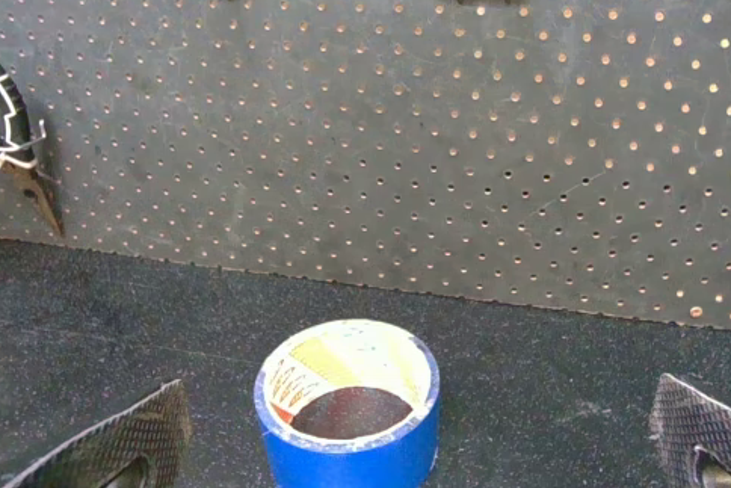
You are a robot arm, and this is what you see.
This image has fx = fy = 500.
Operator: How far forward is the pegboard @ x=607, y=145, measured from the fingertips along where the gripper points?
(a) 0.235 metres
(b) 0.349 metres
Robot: (a) 0.235 metres
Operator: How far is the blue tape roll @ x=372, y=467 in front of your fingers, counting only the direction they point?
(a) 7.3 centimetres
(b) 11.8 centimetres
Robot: (a) 7.3 centimetres
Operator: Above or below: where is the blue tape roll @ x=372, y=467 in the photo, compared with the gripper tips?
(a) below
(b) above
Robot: (a) below
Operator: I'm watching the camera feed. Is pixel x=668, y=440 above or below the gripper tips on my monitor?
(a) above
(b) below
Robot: (b) below
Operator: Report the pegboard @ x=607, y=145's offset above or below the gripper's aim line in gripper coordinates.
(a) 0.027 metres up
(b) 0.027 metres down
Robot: (b) 0.027 metres down
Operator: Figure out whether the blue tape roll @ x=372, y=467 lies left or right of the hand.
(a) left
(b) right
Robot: (a) left
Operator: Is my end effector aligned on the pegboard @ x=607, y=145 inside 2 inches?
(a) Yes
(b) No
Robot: (b) No
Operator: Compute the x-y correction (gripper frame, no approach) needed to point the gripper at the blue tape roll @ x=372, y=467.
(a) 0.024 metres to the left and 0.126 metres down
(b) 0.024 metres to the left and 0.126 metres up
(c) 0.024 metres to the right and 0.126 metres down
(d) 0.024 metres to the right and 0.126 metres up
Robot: (a) 0.024 metres to the left and 0.126 metres down
